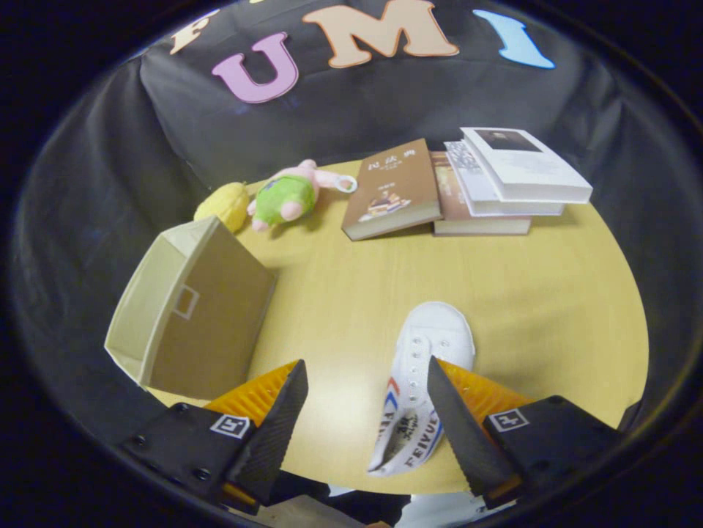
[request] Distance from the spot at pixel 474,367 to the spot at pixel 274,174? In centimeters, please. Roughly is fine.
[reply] Estimated: 92 centimeters.
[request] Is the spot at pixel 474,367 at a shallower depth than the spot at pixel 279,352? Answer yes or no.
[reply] Yes
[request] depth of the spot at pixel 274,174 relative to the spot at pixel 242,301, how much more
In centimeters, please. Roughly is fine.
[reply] The spot at pixel 274,174 is 49 centimeters farther back.
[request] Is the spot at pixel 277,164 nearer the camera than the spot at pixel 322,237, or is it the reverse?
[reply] The spot at pixel 322,237, by the look of it.
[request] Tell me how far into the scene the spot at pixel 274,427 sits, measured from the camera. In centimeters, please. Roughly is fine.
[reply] I'd estimate 7 centimeters.
